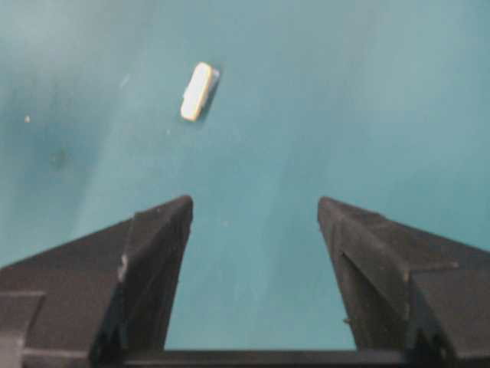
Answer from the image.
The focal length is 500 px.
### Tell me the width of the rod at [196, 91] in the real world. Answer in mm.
Something like 12 millimetres.

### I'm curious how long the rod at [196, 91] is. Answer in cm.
Estimated 2.5 centimetres.

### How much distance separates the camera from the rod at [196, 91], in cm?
The depth is 20.7 centimetres.

